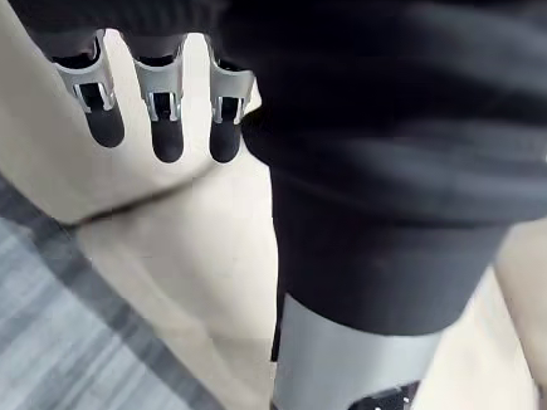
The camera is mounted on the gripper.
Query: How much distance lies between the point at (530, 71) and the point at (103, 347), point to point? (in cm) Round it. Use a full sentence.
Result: The straight-line distance between the point at (530, 71) and the point at (103, 347) is 69 centimeters.
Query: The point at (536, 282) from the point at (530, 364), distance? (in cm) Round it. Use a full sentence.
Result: distance from the point at (536, 282) to the point at (530, 364) is roughly 27 centimeters
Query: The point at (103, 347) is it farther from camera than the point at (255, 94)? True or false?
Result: true
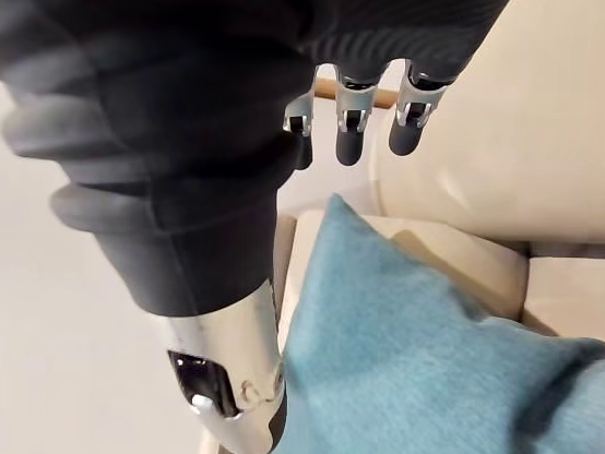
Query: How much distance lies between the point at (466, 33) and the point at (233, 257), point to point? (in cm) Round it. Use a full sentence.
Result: The straight-line distance between the point at (466, 33) and the point at (233, 257) is 7 centimeters.
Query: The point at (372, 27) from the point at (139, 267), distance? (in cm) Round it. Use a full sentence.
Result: distance from the point at (372, 27) to the point at (139, 267) is roughly 7 centimeters
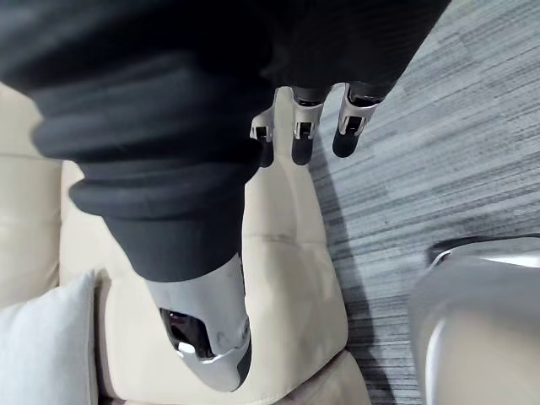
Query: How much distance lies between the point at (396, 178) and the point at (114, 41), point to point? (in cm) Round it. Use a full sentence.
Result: The straight-line distance between the point at (396, 178) and the point at (114, 41) is 66 centimeters.
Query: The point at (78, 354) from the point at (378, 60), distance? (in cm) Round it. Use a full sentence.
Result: distance from the point at (78, 354) to the point at (378, 60) is roughly 66 centimeters
